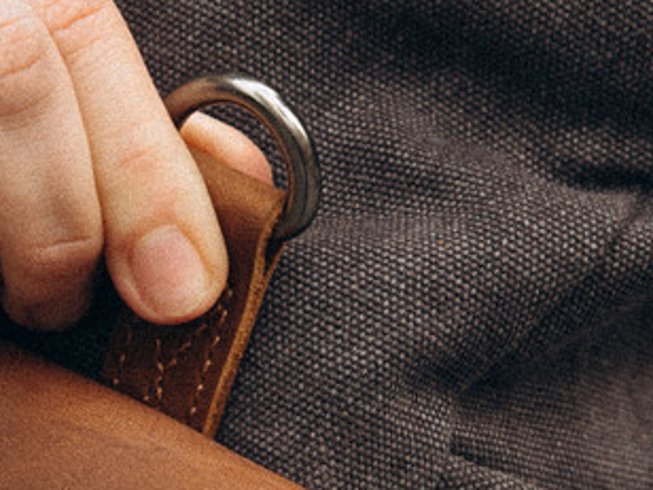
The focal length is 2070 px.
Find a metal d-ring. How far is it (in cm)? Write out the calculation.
Position in the image: (274, 128)
Edge pixels: (215, 77), (316, 213)
Span in the image = sqrt((316 - 215)**2 + (213 - 77)**2) = 169 px
True span ~ 2.5 cm
Depth = focal length * true span / span in the image = 2070 * 2.5 / 169 = 30.6 cm
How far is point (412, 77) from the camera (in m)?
0.32
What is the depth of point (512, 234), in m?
0.31
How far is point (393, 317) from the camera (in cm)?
30.8
